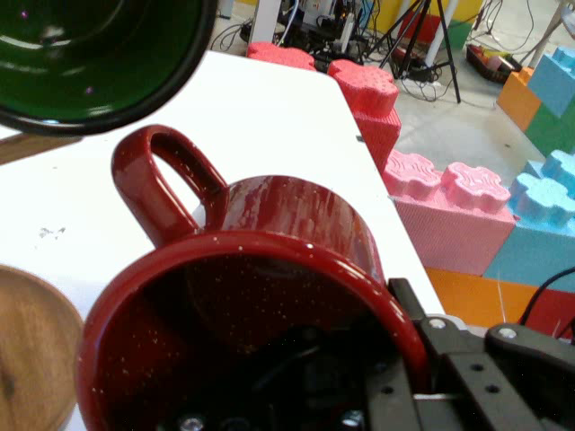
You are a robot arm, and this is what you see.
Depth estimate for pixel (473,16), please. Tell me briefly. About 3095 mm.
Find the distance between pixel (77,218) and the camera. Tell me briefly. 419 mm.
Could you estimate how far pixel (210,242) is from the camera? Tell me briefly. Close to 122 mm.
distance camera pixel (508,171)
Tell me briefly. It's roughly 2111 mm from the lens.
